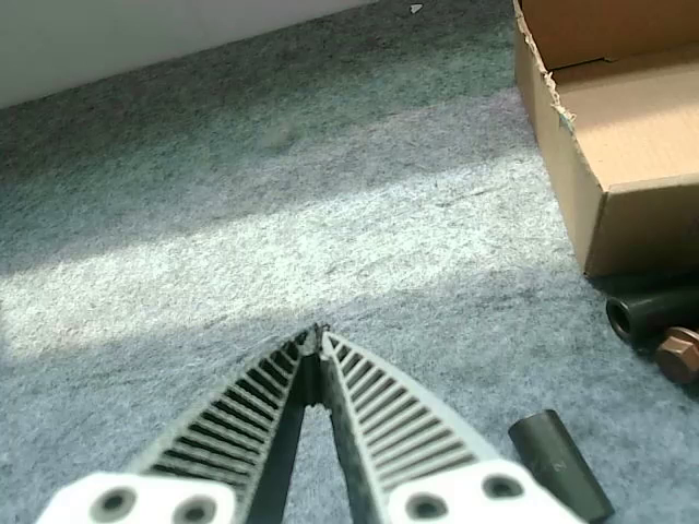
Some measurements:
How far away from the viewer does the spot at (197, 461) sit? 8.5 centimetres
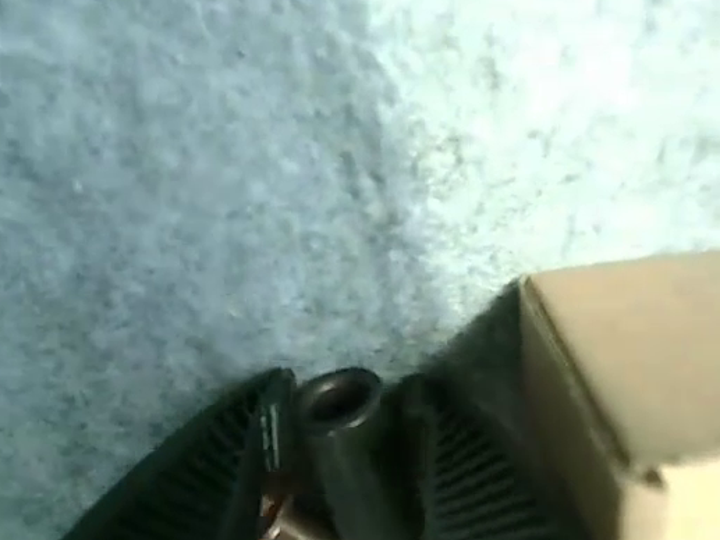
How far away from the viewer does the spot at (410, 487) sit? 11.6 centimetres
